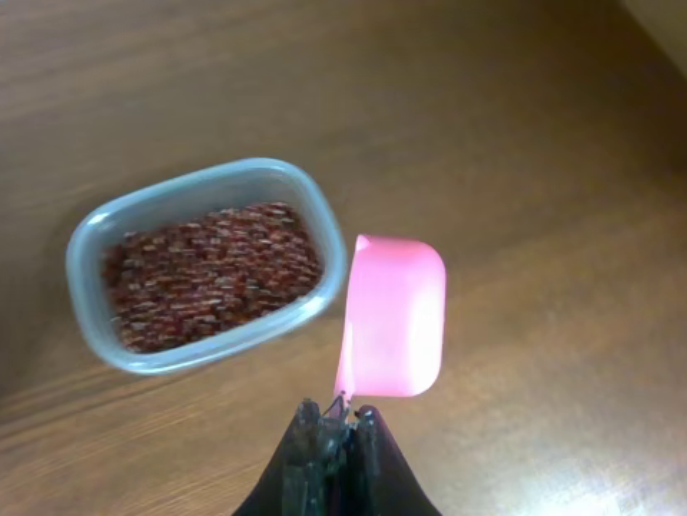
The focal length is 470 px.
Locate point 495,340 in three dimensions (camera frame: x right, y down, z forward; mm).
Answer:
(117, 63, 354)

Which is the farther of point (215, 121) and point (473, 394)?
point (215, 121)

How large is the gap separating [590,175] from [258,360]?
334 millimetres

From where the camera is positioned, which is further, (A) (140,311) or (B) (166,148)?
(B) (166,148)

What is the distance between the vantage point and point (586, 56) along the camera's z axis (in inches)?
18.82

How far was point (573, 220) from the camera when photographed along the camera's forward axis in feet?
1.313

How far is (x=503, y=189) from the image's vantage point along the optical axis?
1.338 ft

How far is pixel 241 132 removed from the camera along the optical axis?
1.359 ft

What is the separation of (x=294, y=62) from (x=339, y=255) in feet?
0.817

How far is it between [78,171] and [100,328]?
185mm

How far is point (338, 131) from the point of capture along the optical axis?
0.422m

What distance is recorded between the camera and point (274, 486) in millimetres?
62

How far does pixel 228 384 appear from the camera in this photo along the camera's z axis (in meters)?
0.331

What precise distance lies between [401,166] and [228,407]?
0.243 metres

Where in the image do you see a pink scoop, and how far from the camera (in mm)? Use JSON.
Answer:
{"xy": [394, 314], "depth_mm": 103}

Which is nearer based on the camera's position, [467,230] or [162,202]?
[162,202]

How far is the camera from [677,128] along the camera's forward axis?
44.8 cm

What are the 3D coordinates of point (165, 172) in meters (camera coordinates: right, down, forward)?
(-0.151, -0.072, 0.394)
